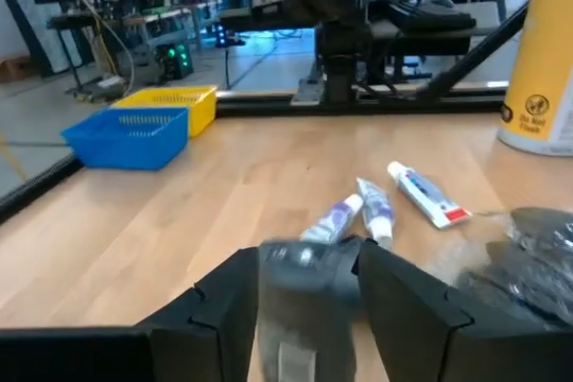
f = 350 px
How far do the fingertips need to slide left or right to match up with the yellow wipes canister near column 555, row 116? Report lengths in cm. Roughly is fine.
right 30 cm
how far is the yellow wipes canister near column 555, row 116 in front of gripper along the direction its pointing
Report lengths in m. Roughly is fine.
0.29 m
